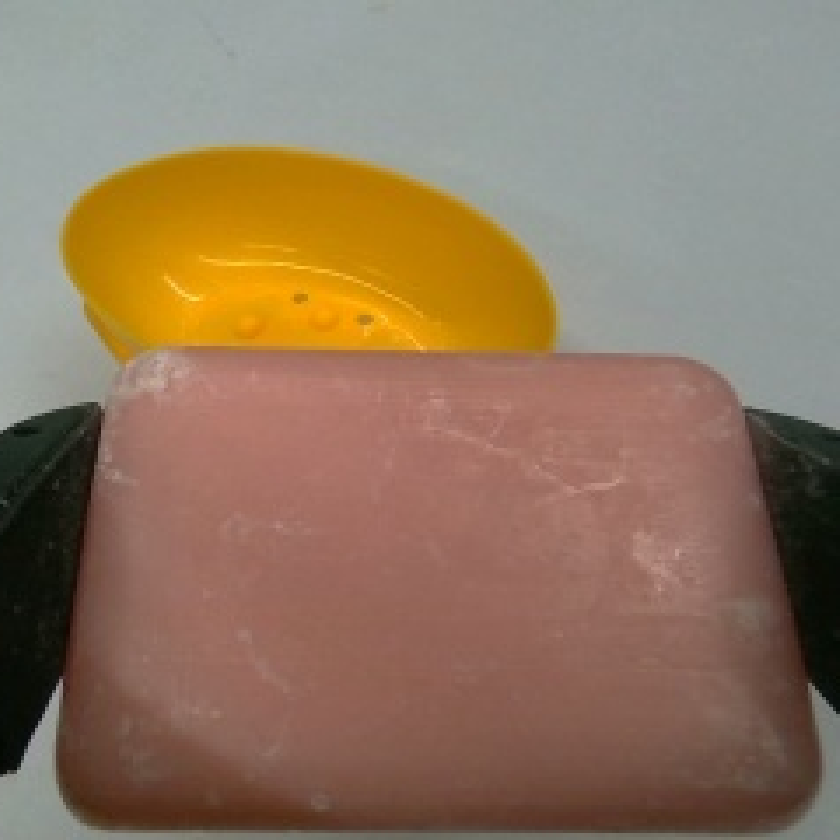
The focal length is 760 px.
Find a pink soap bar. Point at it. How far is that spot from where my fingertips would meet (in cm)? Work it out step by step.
Where the fingertips would meet: at (412, 463), depth ≈ 11.2 cm
Pink soap bar: at (432, 610), depth ≈ 7.4 cm
Forward = object depth - fingertip depth = 7.4 - 11.2 = -3.8 cm
Right of the fingertips ≈ -0.1 cm
Down from the fingertips ≈ 1.2 cm
Straight-line distance = √(forward² + right² + down²) = √((-3.8)² + (-0.1)² + 1.2²) = 4.0 cm
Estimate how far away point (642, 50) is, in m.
0.308
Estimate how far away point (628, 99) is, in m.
0.291
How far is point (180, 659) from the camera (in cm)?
7.3
